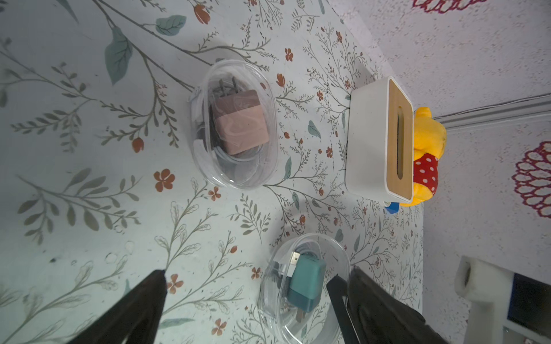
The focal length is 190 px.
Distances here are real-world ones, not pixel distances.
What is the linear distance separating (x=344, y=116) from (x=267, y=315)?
27.9cm

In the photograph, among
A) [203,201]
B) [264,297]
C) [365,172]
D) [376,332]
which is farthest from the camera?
[365,172]

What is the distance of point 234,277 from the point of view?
0.588 feet

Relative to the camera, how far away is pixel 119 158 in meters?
0.13

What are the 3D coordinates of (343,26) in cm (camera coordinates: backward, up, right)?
(-32.1, 22.6, 13.6)

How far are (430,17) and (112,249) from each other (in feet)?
1.84

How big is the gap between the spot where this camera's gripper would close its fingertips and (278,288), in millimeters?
133

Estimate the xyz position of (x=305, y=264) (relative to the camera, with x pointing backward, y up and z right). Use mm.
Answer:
(-208, -96, 46)

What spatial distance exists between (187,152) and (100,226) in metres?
0.07

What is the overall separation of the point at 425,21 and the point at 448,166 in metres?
0.45

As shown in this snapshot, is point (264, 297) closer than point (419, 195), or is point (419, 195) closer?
point (264, 297)

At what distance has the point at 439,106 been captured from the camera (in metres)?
0.59

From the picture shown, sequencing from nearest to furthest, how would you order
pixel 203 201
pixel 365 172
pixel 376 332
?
pixel 376 332 < pixel 203 201 < pixel 365 172

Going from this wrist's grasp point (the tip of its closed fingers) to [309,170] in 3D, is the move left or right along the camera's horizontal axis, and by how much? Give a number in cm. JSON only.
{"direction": "right", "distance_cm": 6.2}

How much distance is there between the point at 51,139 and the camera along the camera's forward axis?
11.5 centimetres

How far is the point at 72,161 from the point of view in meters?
0.12

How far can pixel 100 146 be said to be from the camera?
0.419ft

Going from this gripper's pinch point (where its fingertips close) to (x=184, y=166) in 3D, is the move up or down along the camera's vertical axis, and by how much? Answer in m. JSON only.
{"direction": "up", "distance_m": 0.053}

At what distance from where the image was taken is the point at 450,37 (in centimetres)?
38.0

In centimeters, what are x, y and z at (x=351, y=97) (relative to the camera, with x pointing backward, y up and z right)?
(-32.5, 11.5, 15.2)

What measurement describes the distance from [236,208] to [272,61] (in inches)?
6.36

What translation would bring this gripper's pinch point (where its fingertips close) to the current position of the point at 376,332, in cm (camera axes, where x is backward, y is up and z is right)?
(2.2, -0.8, 4.4)

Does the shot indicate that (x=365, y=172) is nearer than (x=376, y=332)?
No

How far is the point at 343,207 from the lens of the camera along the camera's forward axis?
29.2cm

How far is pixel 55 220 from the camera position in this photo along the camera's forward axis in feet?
0.37

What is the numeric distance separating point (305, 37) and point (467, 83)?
0.51 meters

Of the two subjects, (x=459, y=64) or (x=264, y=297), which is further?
(x=459, y=64)
